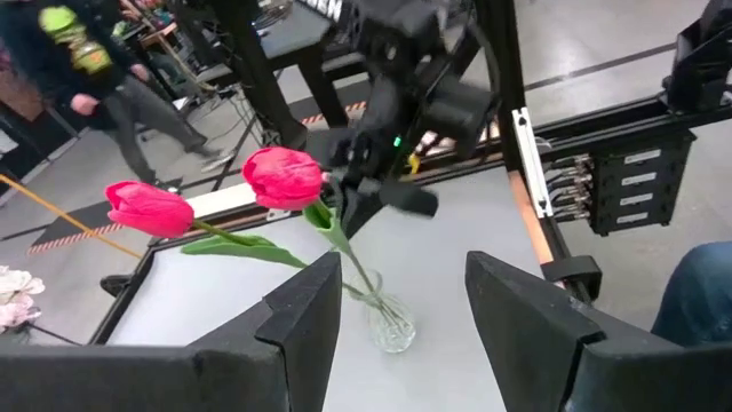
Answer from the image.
Work out how far the surface at [702, 226] is from the camera's viewpoint. (in cm) Answer in JSON.
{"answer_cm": 127.5}
Check: the surface at [326, 354] nearer than 4.3 cm to camera? Answer in JSON.
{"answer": false}
What's the range from the camera to the surface at [221, 73], in cm? Answer in JSON.
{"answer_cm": 123.1}
For this image, determine the depth of the surface at [527, 47]. (in cm) Answer in JSON.
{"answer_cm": 266.0}
